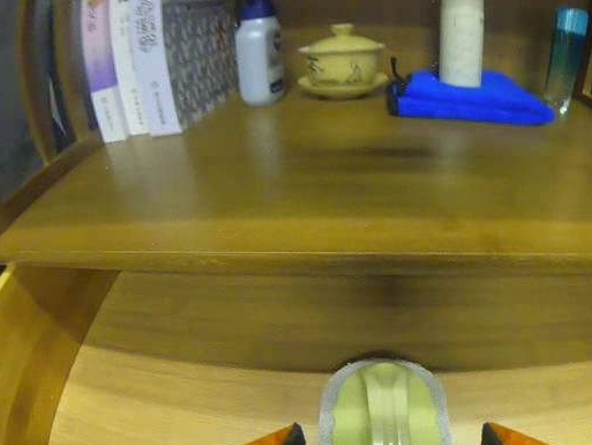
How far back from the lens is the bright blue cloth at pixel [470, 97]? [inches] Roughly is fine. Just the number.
11
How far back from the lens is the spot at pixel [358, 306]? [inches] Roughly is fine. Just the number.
11
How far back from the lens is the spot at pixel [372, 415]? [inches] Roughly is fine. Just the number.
6
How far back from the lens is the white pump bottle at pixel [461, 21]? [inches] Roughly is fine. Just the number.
12
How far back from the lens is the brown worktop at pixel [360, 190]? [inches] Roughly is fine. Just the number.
8
